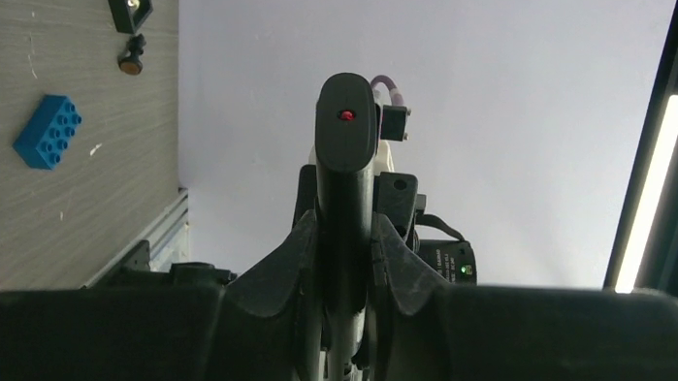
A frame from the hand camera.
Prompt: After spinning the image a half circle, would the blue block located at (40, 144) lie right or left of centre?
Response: right

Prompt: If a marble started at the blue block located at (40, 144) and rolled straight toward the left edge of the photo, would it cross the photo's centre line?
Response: no

